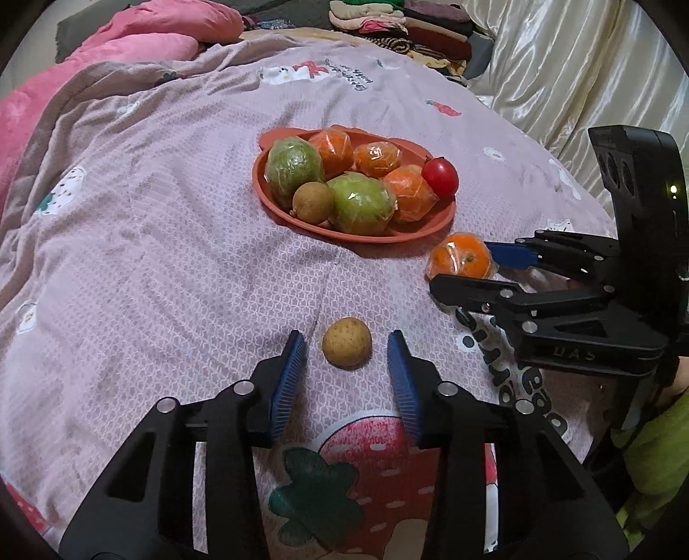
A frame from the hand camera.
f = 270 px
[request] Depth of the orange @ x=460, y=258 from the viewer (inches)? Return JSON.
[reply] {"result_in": 5.8}
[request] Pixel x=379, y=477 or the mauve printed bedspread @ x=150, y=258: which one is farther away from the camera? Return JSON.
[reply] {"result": "mauve printed bedspread @ x=150, y=258"}
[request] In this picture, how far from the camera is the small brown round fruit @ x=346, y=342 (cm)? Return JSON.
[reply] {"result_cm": 12.1}
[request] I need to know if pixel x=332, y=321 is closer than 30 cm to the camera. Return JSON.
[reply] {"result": true}
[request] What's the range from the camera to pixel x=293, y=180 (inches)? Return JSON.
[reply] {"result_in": 6.3}
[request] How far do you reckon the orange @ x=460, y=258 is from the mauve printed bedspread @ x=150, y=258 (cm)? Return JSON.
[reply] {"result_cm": 18.8}
